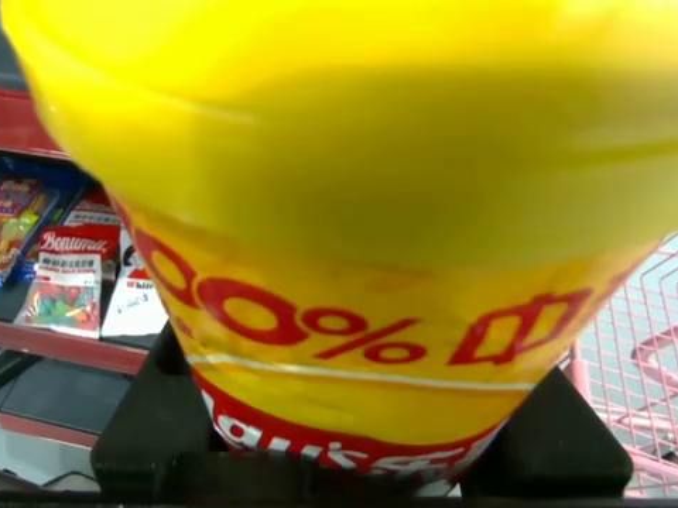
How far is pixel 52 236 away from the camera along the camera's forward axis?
66.9 centimetres

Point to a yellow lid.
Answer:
[367,155]

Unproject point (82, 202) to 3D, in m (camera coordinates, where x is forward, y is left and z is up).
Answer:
(0.728, 0.420, 0.084)

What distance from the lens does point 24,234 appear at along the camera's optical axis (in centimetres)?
67.9

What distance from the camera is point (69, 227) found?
0.68 m

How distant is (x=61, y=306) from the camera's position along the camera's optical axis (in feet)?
2.06

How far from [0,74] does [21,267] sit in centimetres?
47.7

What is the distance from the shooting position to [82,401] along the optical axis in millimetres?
948

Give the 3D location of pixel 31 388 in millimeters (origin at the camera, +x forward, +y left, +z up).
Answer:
(954, 669, -295)

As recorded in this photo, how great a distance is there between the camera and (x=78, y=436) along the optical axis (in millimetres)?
938

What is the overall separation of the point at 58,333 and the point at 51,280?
8.0 cm

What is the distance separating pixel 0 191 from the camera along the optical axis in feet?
2.34

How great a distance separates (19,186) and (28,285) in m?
0.18

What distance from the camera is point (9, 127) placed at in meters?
0.29

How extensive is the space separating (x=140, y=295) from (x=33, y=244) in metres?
0.21
